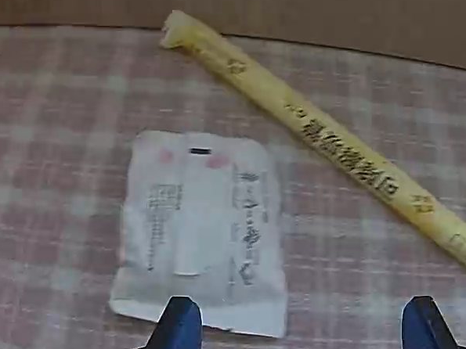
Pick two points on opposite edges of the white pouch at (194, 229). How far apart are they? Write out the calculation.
Real size ≈ 7.2 cm
Edge pixels: (120, 220), (281, 240)
Size in the image = √((281 − 120)² + (240 − 220)²) = 162 px
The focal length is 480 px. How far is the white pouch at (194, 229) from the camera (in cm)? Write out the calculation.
Depth = focal length × real size / size in the image = 480 × 7.2 / 162 = 21.3 cm
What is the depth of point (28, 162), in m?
0.208
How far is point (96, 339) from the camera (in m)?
0.173
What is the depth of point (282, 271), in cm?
20.2
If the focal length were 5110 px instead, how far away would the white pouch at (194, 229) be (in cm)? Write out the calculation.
Depth = focal length × real size / size in the image = 5110 × 7.2 / 162 = 227.1 cm
